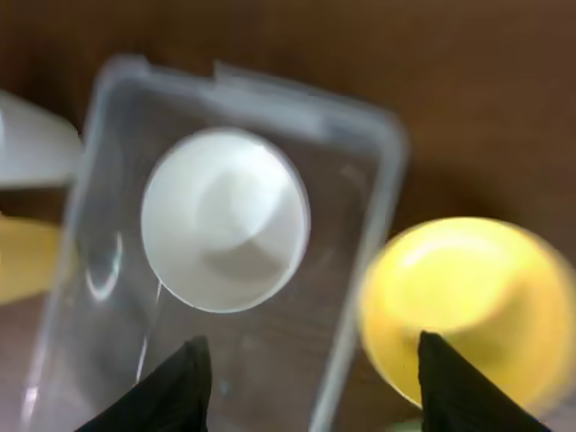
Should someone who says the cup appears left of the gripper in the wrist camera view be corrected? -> No.
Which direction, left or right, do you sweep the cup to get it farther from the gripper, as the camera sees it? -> Left.
